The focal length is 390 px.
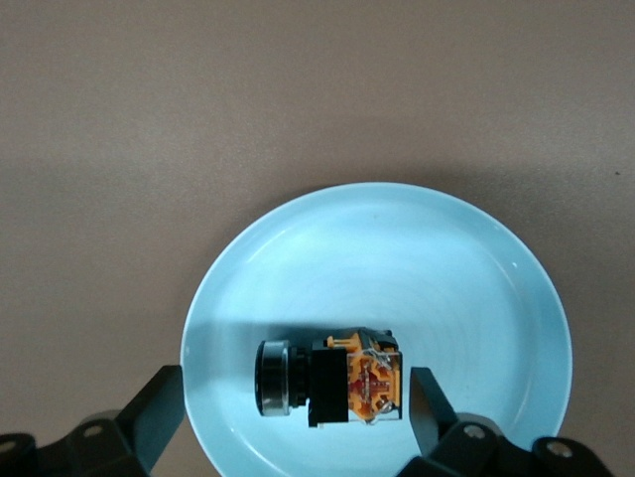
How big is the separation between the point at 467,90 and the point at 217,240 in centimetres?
14.1

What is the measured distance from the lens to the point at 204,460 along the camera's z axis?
215 millimetres

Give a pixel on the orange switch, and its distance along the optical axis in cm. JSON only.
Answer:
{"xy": [333, 379], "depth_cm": 17.2}

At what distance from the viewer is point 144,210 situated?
0.631 feet

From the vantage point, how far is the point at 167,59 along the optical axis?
180 mm

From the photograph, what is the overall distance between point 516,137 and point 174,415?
192 mm

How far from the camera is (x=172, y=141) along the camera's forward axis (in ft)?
0.61

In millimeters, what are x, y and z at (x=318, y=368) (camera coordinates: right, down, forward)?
(-1, 56, 173)

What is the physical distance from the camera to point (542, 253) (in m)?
0.19

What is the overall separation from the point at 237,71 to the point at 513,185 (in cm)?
14.3

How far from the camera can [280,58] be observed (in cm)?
17.9

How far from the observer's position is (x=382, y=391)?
0.17 metres

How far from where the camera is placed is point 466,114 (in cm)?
18.1

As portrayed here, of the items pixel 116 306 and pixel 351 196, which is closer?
pixel 351 196

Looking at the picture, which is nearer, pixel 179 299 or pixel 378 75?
pixel 378 75

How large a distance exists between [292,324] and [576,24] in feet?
0.64

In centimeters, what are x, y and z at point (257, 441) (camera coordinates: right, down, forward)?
(-3.4, 10.6, 20.4)
